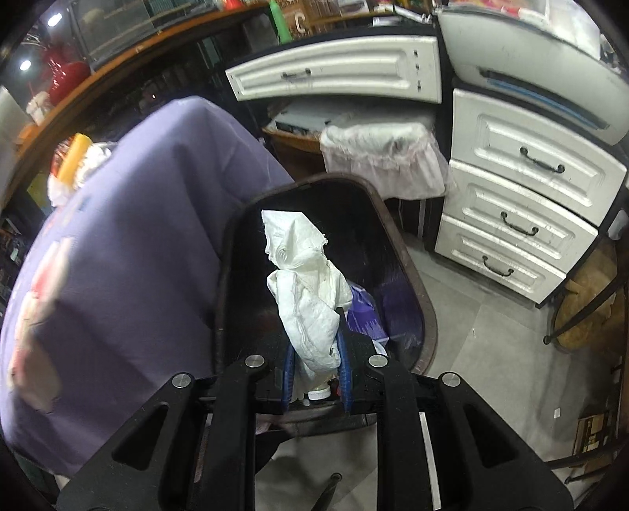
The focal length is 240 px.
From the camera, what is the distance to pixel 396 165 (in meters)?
0.55

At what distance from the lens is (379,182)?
625mm

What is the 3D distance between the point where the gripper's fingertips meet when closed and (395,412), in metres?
0.08

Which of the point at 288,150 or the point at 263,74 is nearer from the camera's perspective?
the point at 263,74

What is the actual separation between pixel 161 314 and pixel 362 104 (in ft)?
2.70

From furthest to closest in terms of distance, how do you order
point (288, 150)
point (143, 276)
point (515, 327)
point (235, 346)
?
point (288, 150) → point (515, 327) → point (235, 346) → point (143, 276)

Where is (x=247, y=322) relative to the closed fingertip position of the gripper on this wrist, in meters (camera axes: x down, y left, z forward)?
(0.051, 0.089, 0.166)

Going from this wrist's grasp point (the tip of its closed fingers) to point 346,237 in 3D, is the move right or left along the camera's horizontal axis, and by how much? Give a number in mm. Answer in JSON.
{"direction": "right", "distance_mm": 51}

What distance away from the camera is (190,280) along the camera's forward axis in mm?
210

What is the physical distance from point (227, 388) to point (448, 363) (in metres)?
0.71

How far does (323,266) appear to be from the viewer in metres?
0.11

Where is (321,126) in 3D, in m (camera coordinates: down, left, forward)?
(-0.426, -0.021, 0.732)

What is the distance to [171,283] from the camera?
17.6 centimetres

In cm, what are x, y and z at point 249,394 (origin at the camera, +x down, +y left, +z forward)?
(4.2, 2.0, 6.1)

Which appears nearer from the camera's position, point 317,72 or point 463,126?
point 463,126

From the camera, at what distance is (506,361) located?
1.655 ft

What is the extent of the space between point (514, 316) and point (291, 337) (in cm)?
84.1

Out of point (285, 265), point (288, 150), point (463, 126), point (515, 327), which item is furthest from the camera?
point (288, 150)

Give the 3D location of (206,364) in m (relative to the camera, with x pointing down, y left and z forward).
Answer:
(0.102, 0.100, 0.189)

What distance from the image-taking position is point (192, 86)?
119.3 centimetres

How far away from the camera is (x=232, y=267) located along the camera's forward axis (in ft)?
0.95

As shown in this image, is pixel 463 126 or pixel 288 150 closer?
pixel 463 126

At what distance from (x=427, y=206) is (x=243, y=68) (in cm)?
78.4

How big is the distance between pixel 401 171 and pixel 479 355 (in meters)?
0.58

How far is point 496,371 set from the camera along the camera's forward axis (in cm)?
50.1

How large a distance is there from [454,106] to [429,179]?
0.625 feet

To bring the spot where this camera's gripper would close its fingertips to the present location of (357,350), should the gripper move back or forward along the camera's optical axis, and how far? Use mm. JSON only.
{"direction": "back", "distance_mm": 47}
